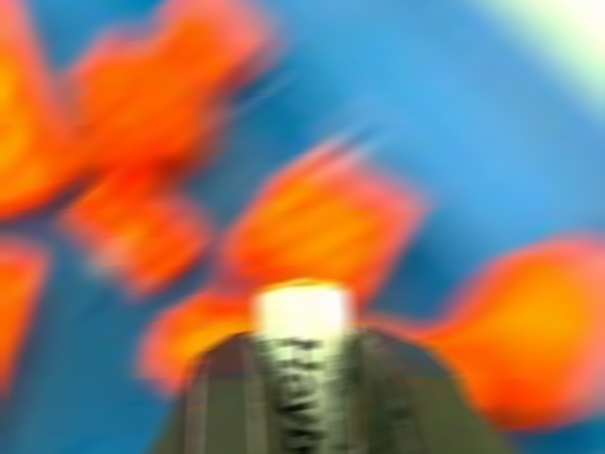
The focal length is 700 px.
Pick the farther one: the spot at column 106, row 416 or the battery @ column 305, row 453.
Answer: The spot at column 106, row 416.
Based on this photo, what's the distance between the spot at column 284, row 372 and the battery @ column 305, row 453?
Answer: 11 mm.
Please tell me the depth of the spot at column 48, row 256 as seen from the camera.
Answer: 168 mm.
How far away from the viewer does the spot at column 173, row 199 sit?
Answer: 183 mm.
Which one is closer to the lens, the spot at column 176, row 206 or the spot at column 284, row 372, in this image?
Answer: The spot at column 284, row 372.
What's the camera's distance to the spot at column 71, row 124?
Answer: 186 mm.
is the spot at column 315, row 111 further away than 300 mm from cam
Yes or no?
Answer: No.
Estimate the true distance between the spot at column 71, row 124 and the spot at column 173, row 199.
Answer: 36 mm.
